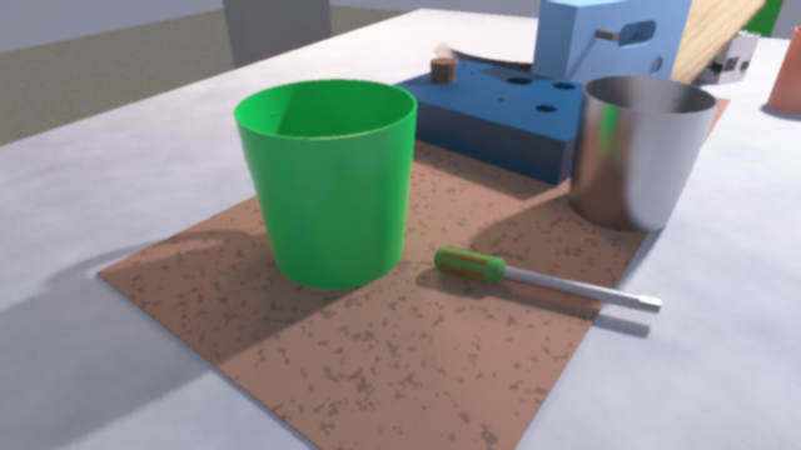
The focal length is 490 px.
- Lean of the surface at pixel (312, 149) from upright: 4°
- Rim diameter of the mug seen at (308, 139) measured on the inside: 0.094 meters
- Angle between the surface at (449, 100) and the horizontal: 0°
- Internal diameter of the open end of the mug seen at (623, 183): 0.077 meters
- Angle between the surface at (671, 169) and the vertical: 3°
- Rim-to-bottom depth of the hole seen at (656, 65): 0.005 meters
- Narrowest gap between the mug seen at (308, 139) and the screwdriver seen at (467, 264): 0.022 meters
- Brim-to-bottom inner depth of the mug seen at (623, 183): 0.079 meters
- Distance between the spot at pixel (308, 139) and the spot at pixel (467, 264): 0.117 meters
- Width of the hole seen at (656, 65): 0.021 meters
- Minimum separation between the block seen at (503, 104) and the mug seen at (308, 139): 0.125 meters
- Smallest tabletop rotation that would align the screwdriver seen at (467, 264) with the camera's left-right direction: 22°
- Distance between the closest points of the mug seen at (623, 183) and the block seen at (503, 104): 0.009 meters
